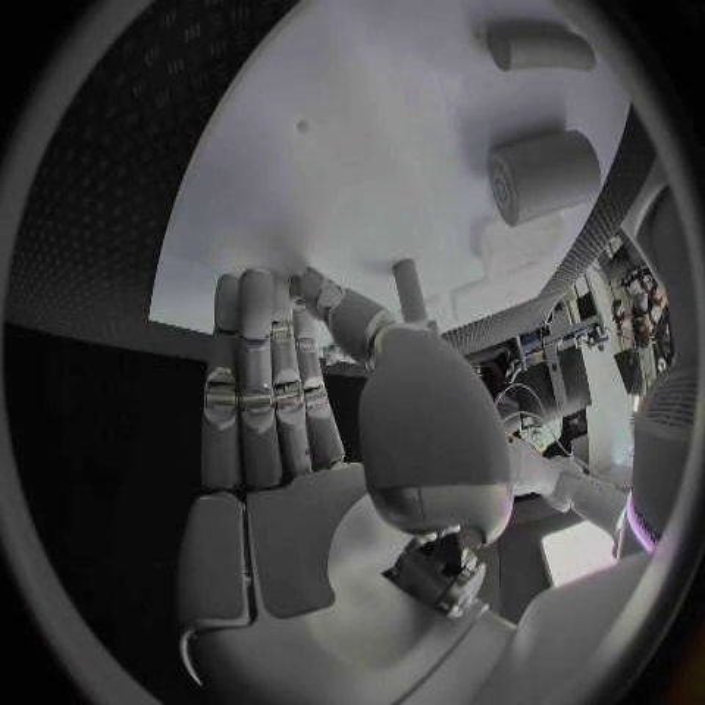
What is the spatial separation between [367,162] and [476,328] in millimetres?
414

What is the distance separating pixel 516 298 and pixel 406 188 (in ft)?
0.95

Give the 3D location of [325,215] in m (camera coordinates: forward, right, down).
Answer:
(0.095, -0.011, -0.058)

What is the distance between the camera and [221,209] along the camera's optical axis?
73 millimetres

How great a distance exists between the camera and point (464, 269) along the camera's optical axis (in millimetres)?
162

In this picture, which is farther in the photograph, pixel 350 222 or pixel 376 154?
pixel 350 222

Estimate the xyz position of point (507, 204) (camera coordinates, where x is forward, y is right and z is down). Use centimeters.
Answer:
(6.8, 7.9, -5.8)

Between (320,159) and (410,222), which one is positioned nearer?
(320,159)

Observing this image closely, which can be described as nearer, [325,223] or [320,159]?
[320,159]

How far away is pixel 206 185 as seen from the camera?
0.06 meters

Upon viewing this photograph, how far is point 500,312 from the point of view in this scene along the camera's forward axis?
0.31 m

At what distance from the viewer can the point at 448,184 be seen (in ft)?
0.28

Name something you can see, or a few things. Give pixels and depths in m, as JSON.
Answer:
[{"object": "small grey peg", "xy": [410, 288], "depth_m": 0.121}]

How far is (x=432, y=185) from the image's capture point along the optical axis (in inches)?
3.37

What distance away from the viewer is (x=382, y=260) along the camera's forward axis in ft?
0.45

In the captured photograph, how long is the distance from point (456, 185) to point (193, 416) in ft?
1.23

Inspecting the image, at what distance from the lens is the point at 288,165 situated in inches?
2.61

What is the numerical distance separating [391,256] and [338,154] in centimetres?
7.8
